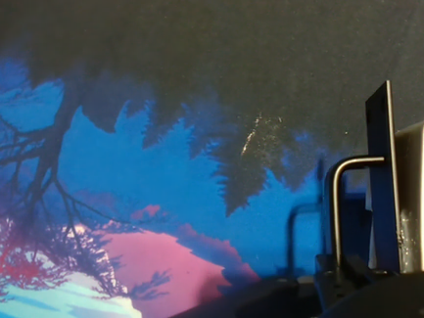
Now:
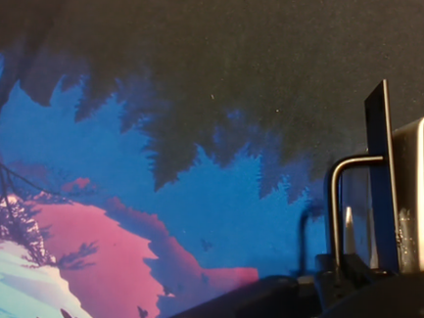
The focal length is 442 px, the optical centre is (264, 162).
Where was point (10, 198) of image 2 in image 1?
[77, 228]
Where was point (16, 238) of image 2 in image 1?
[85, 269]
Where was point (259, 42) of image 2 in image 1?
[325, 64]
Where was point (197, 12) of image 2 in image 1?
[262, 34]
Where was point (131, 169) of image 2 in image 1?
[201, 195]
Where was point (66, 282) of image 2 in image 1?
[139, 312]
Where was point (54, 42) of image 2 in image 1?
[117, 66]
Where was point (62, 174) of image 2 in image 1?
[130, 202]
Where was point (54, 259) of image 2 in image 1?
[126, 290]
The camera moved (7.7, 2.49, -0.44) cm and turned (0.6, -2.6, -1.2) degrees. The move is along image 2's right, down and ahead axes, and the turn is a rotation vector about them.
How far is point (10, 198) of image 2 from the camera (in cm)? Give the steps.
Same point in image 1: (77, 228)
Lens distortion: small
Corrected for the turn = (77, 228) rotated by (-0.6, 2.6, 1.2) degrees = (99, 228)
Shift in x = 99 − 10 = 89 px
Pixels from centre = 99 − 264 = -165 px
Depth = (focal length × move right − pixels from centre × move ahead) ÷ shift = (442 × 7.7 − (-165) × (-0.44)) ÷ 89 = (3403.4 − 72.6) ÷ 89 = 3330.8 ÷ 89 = 37.4 cm
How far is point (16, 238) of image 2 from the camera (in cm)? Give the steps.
Same point in image 1: (85, 269)
Lens distortion: small
Corrected for the turn = (85, 269) rotated by (-0.6, 2.6, 1.2) degrees = (105, 269)
Shift in x = 105 − 16 = 89 px
Pixels from centre = 105 − 264 = -159 px
Depth = (focal length × move right − pixels from centre × move ahead) ÷ shift = (442 × 7.7 − (-159) × (-0.44)) ÷ 89 = (3403.4 − 69.96) ÷ 89 = 3333.44 ÷ 89 = 37.5 cm
